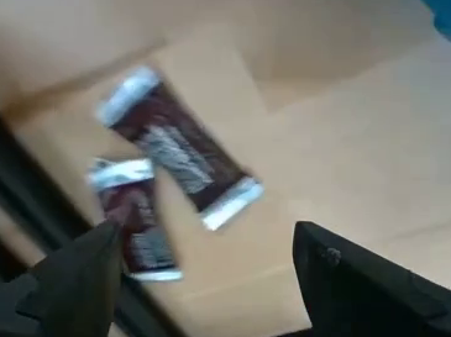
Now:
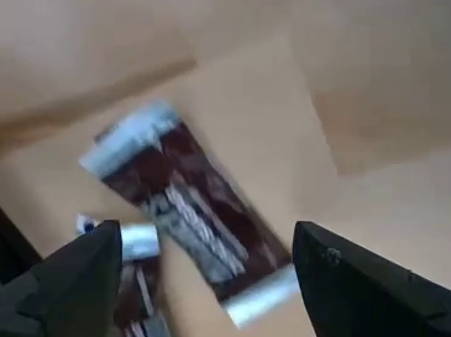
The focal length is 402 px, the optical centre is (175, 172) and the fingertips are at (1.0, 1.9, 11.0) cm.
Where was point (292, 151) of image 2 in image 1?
[235, 96]
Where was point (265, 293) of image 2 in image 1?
[231, 200]
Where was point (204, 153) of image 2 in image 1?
[179, 103]
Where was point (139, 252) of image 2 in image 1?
[138, 177]
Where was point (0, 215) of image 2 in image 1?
[35, 161]
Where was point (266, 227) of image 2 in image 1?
[224, 152]
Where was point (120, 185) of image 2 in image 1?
[122, 129]
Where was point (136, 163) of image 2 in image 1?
[133, 113]
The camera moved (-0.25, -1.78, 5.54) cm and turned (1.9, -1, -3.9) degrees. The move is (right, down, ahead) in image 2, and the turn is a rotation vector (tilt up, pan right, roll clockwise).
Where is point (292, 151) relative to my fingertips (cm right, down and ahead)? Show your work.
Same point in image 1: (235, 96)
Lens distortion: small
Without the rotation = (235, 96) rotated by (-1.9, 1, 3.9) degrees = (246, 114)
Shift in x = 246 - 292 = -46 px
Pixels from centre = 246 - 175 = 71 px
Depth = (focal length · move right - pixels from centre · move ahead) / shift = (402 · (-0.25) - 71 · 5.54) / (-46) = (-100.5 - 393.34) / (-46) = -493.84 / (-46) = 10.7 cm
Right of the camera = (x - centre x) · depth / focal length = (292 - 175) · 10.7 / 402 = 3.1 cm
Down from the camera = (y - centre y) · depth / focal length = (151 - 172) · 10.7 / 402 = -0.6 cm
Offset = (right, down, depth) - fingertips = (3.1, -0.6, 10.7) - (1.0, 1.9, 11.0) = (2.1, -2.5, -0.3) cm
Between the fingers? no
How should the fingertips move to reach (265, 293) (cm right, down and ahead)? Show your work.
Same point in image 1: (231, 200)
Lens distortion: small
Without the rotation = (231, 200) rotated by (-1.9, 1, 3.9) degrees = (236, 218)
Shift in y = 218 - 293 = -75 px
Pixels from centre = 218 - 172 = 46 px
Depth = (focal length · move down - pixels from centre · move ahead) / shift = (402 · (-1.78) - 46 · 5.54) / (-75) = (-715.56 - 254.84) / (-75) = -970.4 / (-75) = 12.9 cm
Right of the camera = (x - centre x) · depth / focal length = (265 - 175) · 12.9 / 402 = 2.9 cm
Down from the camera = (y - centre y) · depth / focal length = (293 - 172) · 12.9 / 402 = 3.9 cm
Offset = (right, down, depth) - fingertips = (2.9, 3.9, 12.9) - (1.0, 1.9, 11.0) = (1.9, 2.0, 1.9) cm
Between the fingers? no
